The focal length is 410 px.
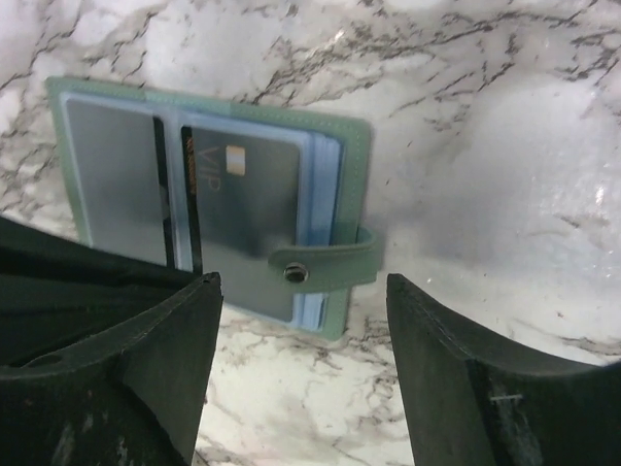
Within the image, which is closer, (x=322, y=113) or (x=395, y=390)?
(x=322, y=113)

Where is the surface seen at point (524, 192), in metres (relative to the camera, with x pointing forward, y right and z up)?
(0.138, 0.075, 0.014)

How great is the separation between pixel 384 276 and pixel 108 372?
12.3 centimetres

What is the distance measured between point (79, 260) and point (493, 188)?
146mm

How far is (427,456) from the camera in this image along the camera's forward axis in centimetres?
9.5

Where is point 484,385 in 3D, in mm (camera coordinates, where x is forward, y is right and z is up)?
(61, 27, -23)

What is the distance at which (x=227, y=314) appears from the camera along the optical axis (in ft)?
0.72

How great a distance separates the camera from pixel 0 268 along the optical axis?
4.91 inches

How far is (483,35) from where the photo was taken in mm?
124

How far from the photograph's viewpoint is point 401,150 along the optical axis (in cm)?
14.9

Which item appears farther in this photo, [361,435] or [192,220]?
[361,435]

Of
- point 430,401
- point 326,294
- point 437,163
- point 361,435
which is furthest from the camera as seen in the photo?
point 361,435

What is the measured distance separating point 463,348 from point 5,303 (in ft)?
0.39

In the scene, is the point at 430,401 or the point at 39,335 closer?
the point at 430,401

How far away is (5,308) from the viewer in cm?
11.1

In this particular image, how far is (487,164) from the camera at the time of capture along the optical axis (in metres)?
0.14

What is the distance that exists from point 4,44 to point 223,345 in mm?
192

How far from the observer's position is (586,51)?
0.12 meters

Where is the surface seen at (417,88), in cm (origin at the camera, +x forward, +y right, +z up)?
(13.8, 3.7, 5.0)

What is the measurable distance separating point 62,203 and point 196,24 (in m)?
0.14

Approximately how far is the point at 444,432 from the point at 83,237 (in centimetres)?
22.4

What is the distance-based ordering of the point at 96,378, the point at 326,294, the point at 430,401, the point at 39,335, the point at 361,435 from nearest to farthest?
the point at 96,378, the point at 430,401, the point at 39,335, the point at 326,294, the point at 361,435

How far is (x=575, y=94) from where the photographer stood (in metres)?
0.12
